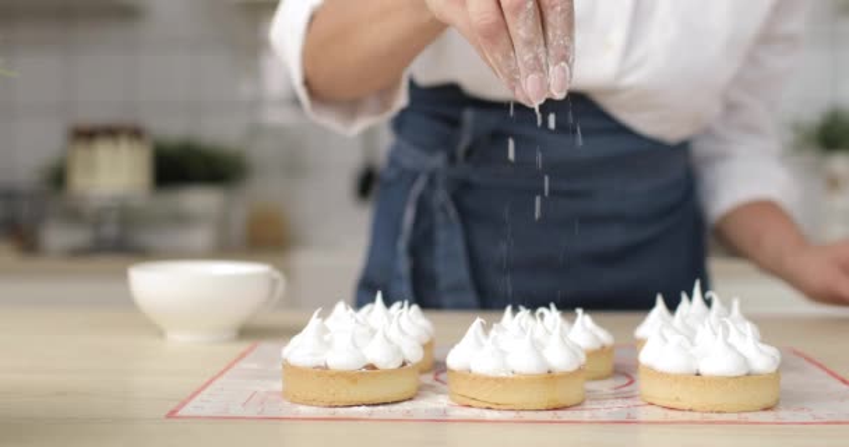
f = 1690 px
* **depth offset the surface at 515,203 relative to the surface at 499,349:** 1.4 feet
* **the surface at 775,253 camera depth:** 5.2 feet
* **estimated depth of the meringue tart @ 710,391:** 3.6 feet
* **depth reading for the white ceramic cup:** 4.2 feet
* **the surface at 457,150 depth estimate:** 5.2 feet
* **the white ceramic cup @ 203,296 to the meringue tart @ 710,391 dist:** 1.3 feet
